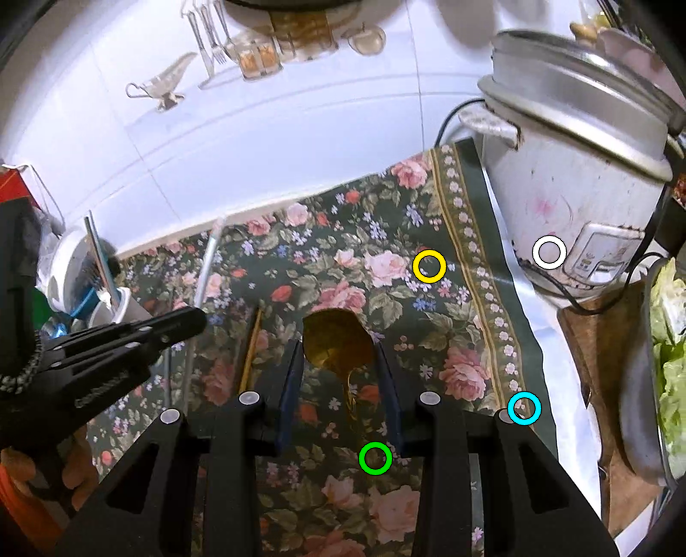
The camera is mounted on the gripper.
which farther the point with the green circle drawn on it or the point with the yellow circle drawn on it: point with the yellow circle drawn on it
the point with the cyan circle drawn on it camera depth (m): 0.184
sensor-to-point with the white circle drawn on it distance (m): 0.200
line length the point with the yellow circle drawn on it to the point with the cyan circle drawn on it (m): 0.202
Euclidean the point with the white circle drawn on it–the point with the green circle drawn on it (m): 0.256
